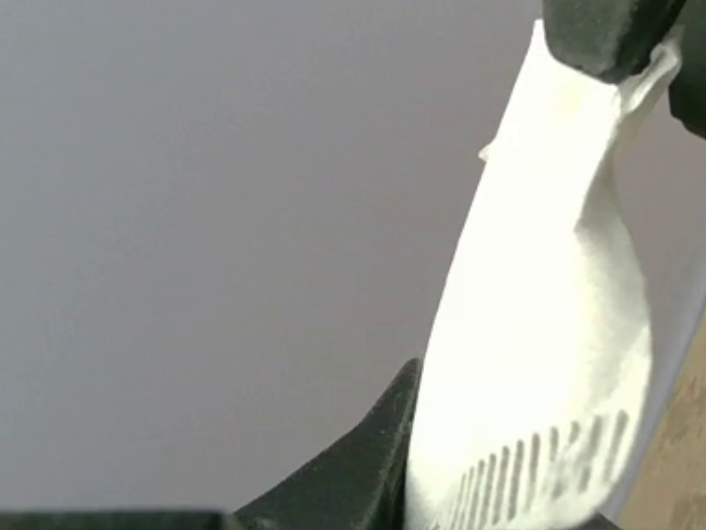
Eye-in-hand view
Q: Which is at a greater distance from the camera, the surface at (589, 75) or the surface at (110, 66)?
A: the surface at (110, 66)
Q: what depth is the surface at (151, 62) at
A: around 66.3 cm
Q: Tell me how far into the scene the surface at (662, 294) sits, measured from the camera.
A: around 74.1 cm
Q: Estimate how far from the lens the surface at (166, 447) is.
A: around 66.5 cm
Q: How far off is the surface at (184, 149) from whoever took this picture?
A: around 66.9 cm
